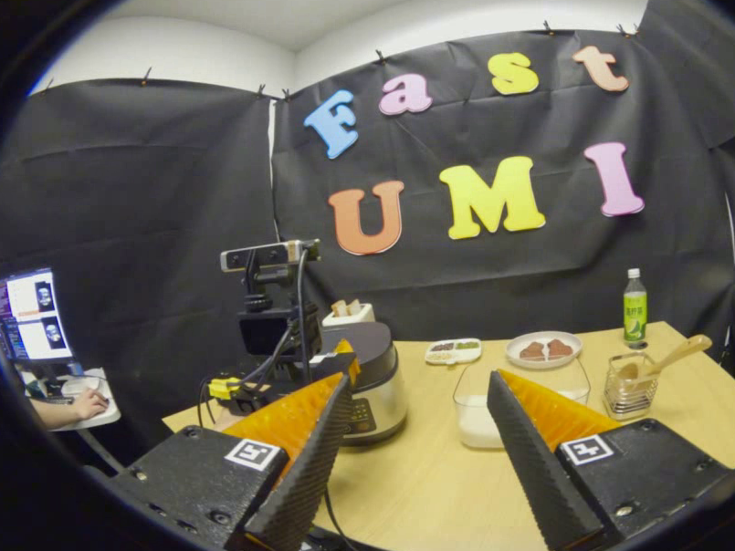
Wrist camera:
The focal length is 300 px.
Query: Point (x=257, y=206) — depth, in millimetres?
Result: Somewhere near 1316 mm.
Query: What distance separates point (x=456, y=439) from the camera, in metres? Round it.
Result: It's 0.42 m away.
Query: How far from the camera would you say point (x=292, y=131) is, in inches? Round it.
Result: That's 52 in.
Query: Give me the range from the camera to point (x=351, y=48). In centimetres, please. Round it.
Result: Close to 132 cm.
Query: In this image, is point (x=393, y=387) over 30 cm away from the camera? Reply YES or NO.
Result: YES
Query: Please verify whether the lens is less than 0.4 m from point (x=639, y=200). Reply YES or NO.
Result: NO
